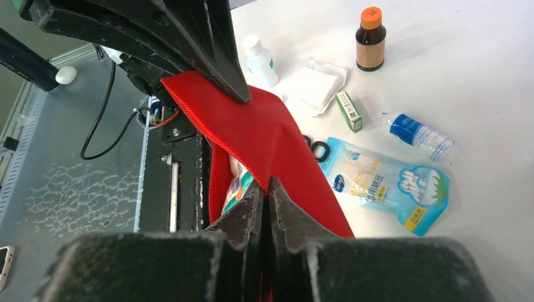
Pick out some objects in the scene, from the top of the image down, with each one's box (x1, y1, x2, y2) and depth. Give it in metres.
brown medicine bottle: [356, 7, 386, 71], 0.398 m
white gauze packet: [283, 58, 348, 116], 0.457 m
green and white box: [336, 91, 363, 133], 0.391 m
white plastic bottle: [386, 114, 460, 165], 0.341 m
colorful plastic package: [320, 137, 450, 236], 0.330 m

